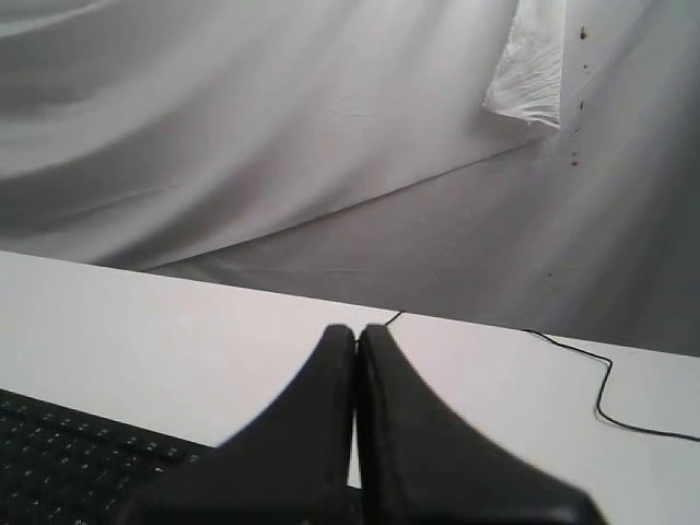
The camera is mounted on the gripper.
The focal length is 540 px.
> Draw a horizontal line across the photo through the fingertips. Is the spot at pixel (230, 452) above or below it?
In the photo, the spot at pixel (230, 452) is below the fingertips.
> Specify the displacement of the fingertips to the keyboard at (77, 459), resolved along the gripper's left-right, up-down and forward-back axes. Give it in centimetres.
20.2cm left, 22.1cm down and 22.4cm forward to get there.
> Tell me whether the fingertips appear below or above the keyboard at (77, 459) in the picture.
In the picture, the fingertips are above the keyboard at (77, 459).
